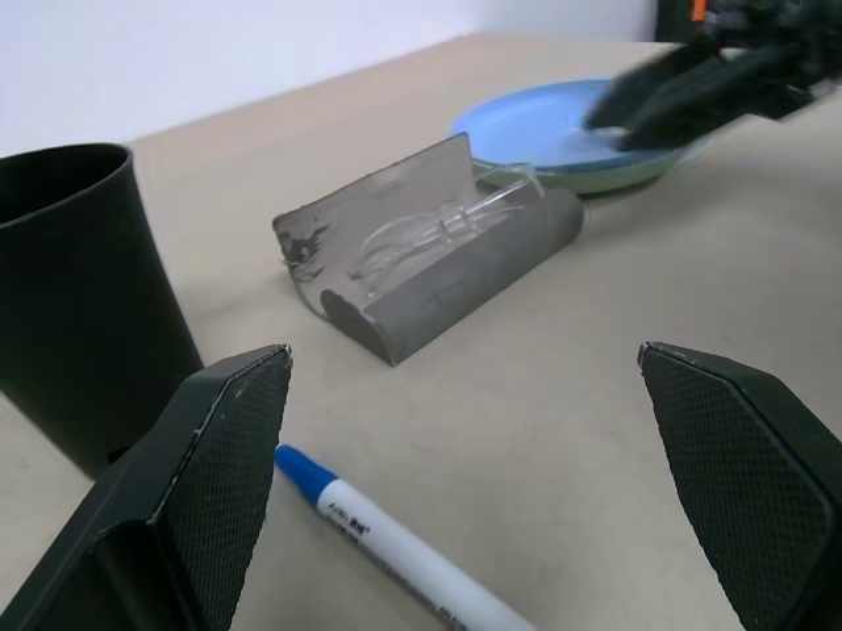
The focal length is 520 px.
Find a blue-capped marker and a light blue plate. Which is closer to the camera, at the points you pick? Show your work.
Blue-capped marker: at (445, 590), depth ≈ 14.8 cm
Light blue plate: at (507, 137), depth ≈ 44.5 cm
Depths: 14.8 < 44.5
Closer to the camera: blue-capped marker
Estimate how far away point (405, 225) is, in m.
0.33
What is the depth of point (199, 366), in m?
0.22
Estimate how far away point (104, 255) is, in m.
0.16
